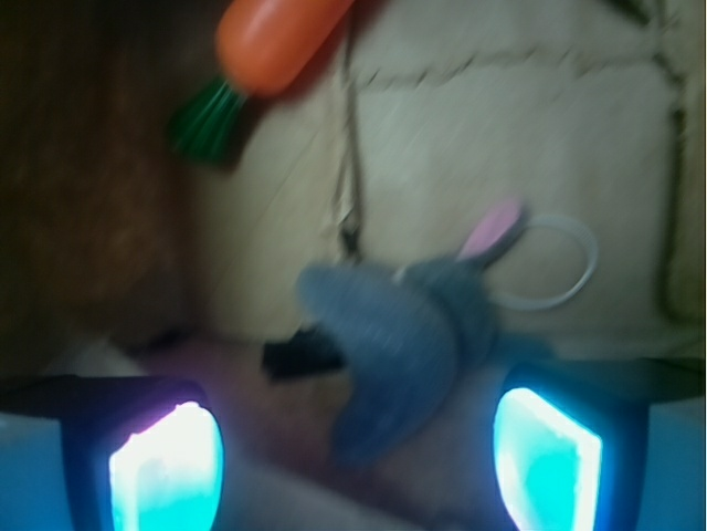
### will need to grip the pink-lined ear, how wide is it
about 1.1 centimetres

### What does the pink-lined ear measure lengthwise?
about 2.8 centimetres

